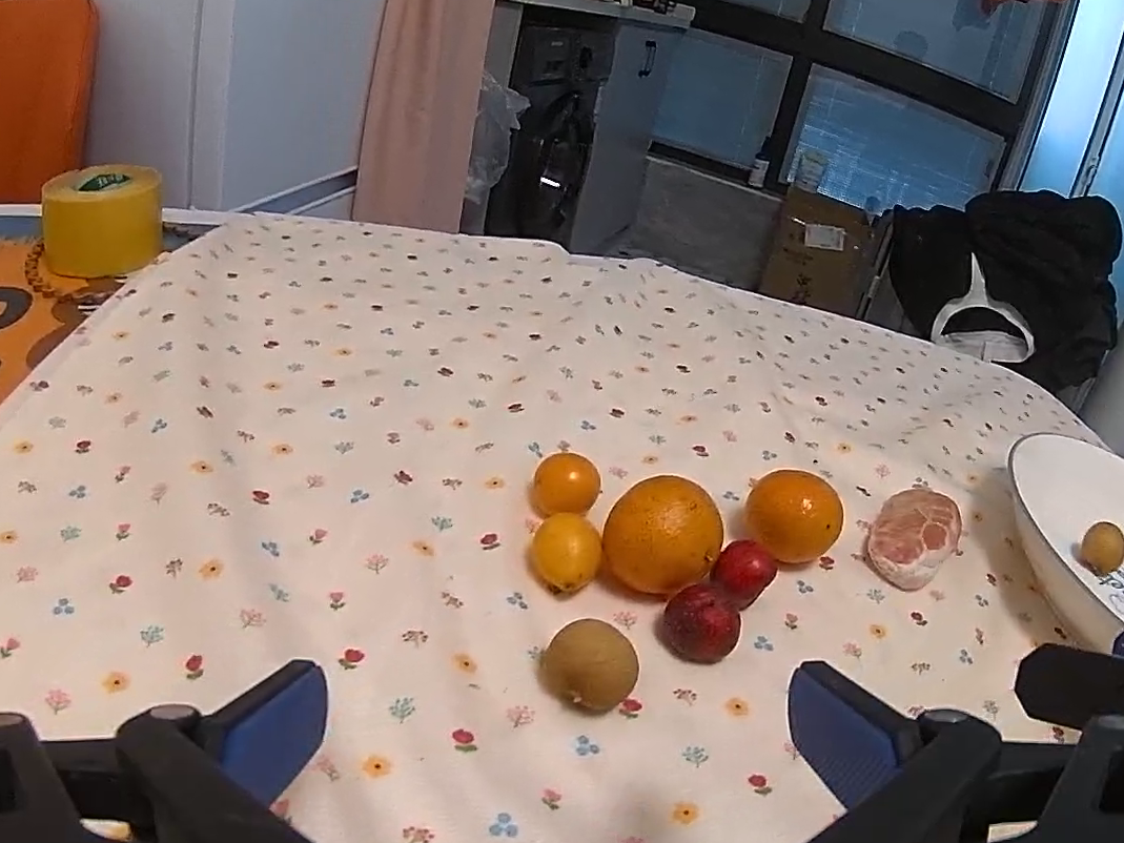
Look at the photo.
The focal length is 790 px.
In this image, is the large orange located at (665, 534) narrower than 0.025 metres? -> no
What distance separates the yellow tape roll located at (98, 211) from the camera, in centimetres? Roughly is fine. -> ~38 centimetres
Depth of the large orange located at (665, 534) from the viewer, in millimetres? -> ~262 millimetres
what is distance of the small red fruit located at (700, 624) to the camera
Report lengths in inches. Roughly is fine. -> ~10 inches
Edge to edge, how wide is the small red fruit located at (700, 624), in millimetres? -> ~26 millimetres
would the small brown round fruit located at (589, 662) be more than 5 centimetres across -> no
